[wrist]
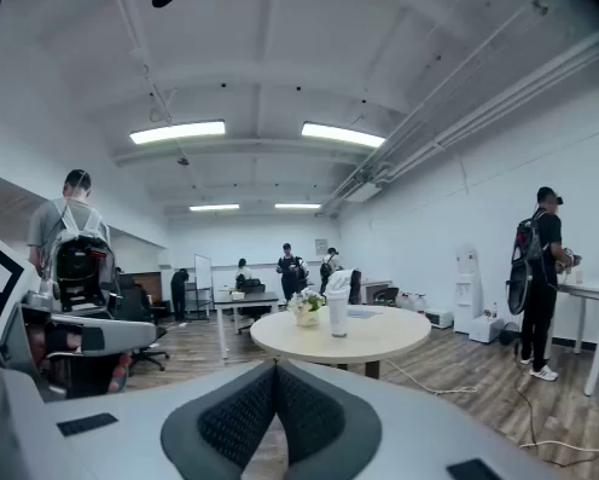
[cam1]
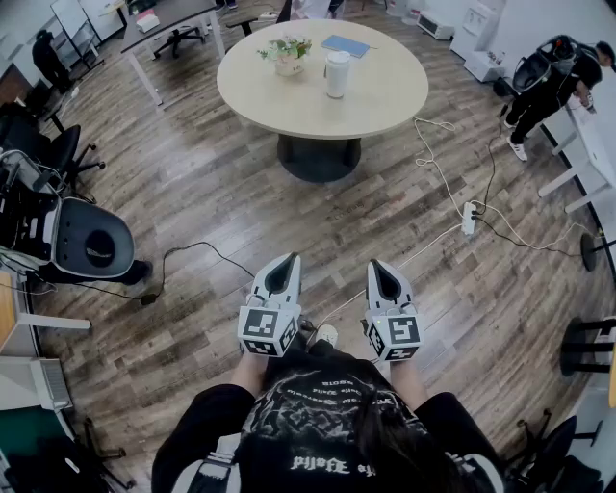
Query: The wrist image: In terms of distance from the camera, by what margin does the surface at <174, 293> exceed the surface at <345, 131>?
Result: 1.48 metres
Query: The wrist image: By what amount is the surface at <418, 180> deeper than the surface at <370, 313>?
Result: 2.35 metres
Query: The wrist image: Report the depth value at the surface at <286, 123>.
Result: 3.15 metres
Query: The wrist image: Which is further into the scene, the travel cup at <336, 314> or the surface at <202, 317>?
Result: the surface at <202, 317>
